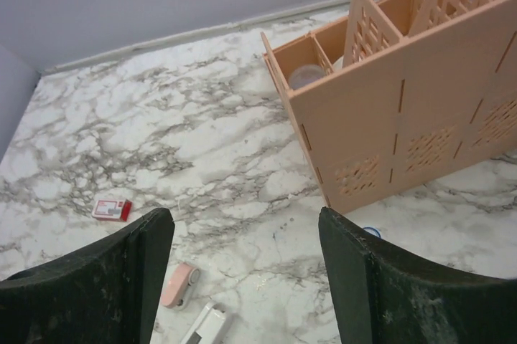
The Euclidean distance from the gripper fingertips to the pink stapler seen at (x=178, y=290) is thirty-three centimetres.
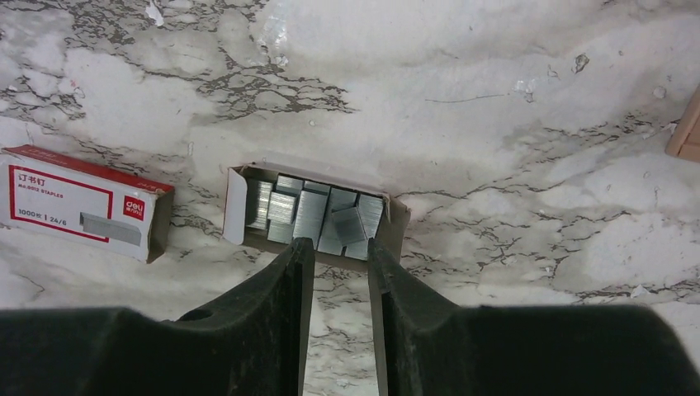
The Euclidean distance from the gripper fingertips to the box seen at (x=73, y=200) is twelve centimetres.
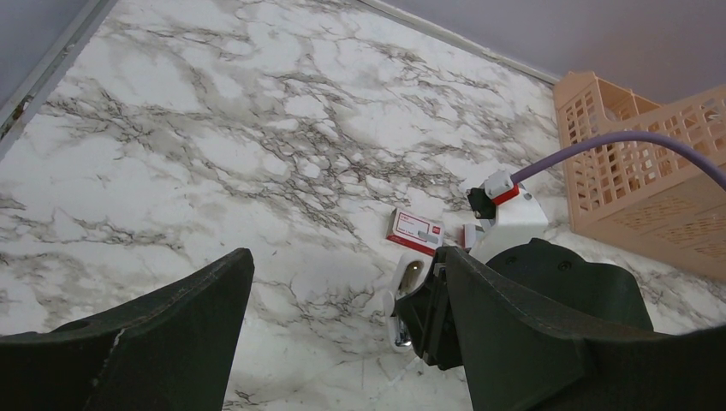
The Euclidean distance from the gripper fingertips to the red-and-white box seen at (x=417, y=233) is thirty-two centimetres.
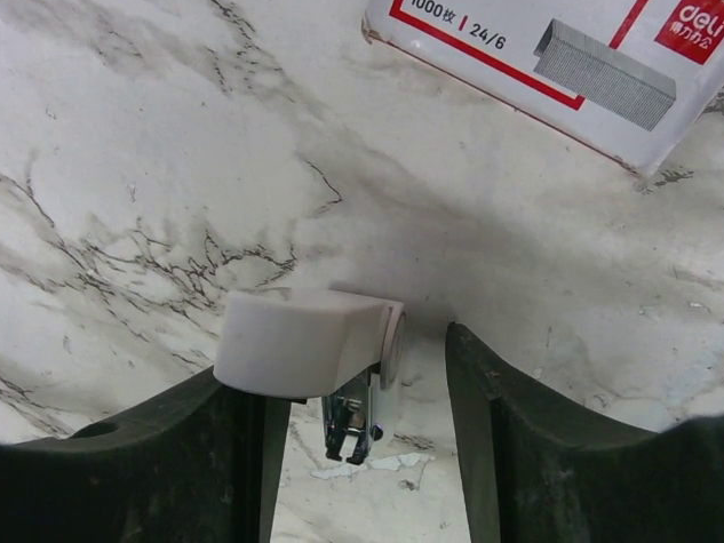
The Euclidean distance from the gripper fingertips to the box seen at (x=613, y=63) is nine centimetres.
